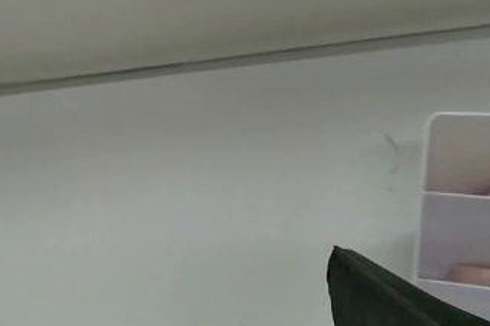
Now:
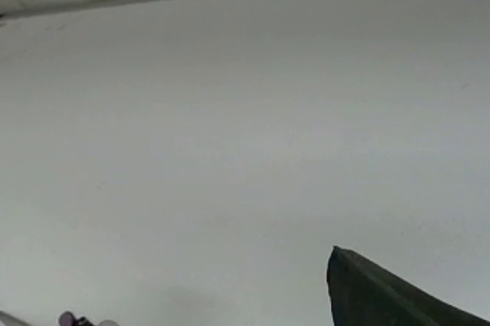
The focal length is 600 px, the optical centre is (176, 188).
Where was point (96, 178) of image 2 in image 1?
out of view
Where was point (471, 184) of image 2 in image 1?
[295, 269]
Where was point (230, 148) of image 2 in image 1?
[69, 248]
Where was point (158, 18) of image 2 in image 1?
out of view
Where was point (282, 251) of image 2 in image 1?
out of view
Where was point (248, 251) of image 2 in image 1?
out of view
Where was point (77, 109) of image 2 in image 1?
out of view
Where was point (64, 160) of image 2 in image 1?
out of view
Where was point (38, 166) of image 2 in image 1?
out of view
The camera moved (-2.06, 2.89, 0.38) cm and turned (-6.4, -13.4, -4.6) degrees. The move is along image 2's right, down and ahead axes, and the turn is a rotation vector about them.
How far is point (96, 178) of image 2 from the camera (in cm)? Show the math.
Same point in image 1: out of view, so can't triangulate
Estimated depth ≈ 65.1 cm
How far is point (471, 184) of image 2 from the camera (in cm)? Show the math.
Same point in image 1: (295, 269)
Lens distortion: small
Corrected for the turn = (295, 269) rotated by (6.4, 13.4, 4.6) degrees = (444, 221)
Shift in y = 221 − 184 = 37 px
Pixels from centre = 221 − 188 = 33 px
Depth = (focal length × move down − pixels from centre × move ahead) ÷ shift = (600 × 2.89 − 33 × 0.38) ÷ 37 = (1734 − 12.54) ÷ 37 = 1721.46 ÷ 37 = 46.5 cm
